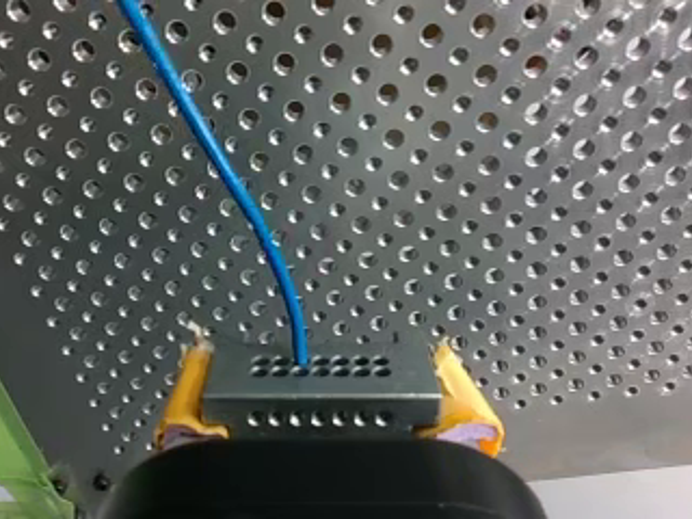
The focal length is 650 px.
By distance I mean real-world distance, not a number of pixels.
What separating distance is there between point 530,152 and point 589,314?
0.324 ft

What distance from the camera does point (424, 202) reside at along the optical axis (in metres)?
0.307

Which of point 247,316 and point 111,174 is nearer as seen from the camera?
point 111,174

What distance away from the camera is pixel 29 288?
329 mm

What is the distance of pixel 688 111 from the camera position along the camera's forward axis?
0.938ft

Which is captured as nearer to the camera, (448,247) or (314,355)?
(314,355)

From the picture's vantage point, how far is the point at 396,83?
0.277 meters

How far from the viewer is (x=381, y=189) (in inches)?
11.90

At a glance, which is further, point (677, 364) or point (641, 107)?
point (677, 364)

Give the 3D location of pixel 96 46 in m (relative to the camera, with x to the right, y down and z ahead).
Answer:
(-0.103, -0.087, 0.266)

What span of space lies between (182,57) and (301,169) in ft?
0.228

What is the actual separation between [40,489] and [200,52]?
313mm

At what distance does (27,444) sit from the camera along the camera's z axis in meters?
0.393

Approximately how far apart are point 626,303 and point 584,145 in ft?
0.301

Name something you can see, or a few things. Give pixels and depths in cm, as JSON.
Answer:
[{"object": "dark perforated connector block", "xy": [321, 383], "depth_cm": 11.1}]

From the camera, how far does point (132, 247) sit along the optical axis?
31.7cm

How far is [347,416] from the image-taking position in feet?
0.359

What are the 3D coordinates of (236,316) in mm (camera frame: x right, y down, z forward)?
(-58, 30, 340)
